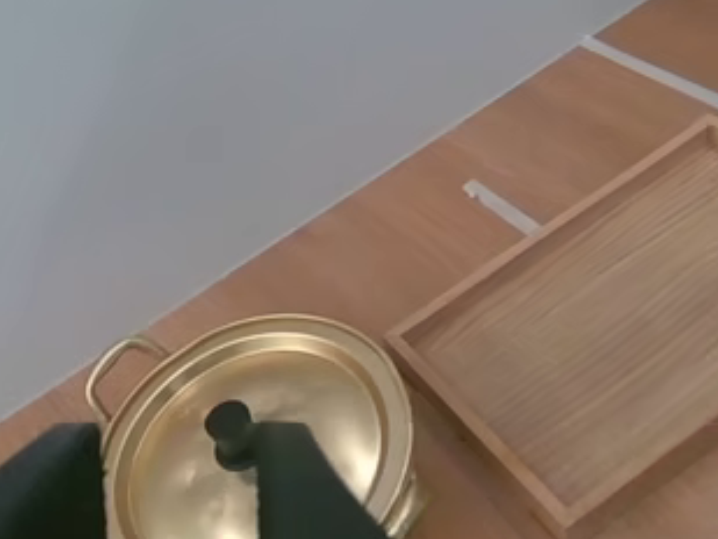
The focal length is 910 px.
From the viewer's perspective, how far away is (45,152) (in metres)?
0.528

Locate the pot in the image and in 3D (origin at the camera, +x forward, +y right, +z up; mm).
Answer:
[333, 391], at (468, -14, -62)

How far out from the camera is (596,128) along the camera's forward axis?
65.7 cm

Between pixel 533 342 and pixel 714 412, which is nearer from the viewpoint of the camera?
pixel 714 412

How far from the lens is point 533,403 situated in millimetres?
508

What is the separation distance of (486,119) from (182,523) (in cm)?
39.7

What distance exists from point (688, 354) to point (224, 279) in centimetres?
31.5

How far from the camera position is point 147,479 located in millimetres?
463

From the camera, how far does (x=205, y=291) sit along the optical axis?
650mm

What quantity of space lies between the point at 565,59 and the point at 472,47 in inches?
3.66

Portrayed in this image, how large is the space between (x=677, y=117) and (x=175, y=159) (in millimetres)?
347

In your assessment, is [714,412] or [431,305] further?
[431,305]

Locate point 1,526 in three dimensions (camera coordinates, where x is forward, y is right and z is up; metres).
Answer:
(0.088, -0.036, -0.026)

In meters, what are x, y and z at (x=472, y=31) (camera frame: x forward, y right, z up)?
(0.663, 0.082, 0.174)

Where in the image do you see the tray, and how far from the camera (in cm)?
(679,298), 53.0 cm

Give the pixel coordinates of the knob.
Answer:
(228, 426)

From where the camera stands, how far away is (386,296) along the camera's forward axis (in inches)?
23.66

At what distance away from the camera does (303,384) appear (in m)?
0.476

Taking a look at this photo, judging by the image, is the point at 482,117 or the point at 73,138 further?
the point at 482,117

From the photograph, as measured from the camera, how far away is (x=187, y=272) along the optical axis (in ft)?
2.086
